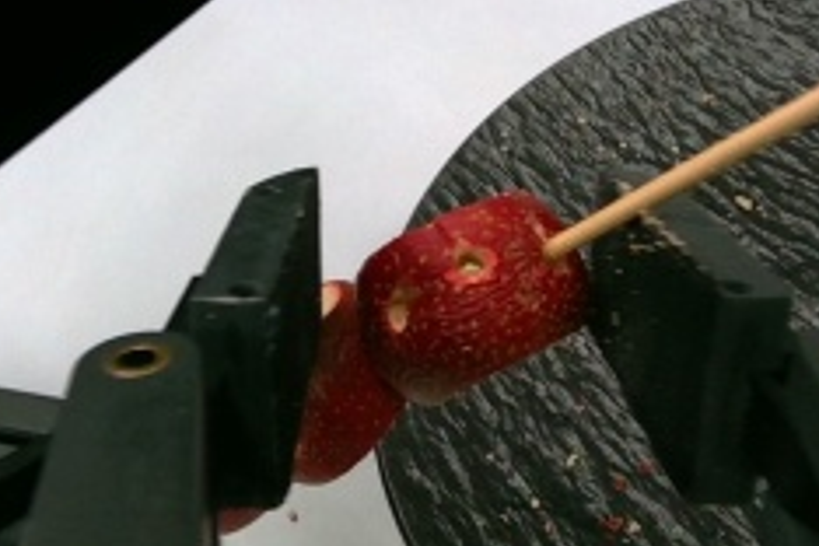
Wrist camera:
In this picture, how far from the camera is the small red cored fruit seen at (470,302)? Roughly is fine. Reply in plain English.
About 0.09m from the camera.
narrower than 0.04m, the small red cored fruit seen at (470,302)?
yes
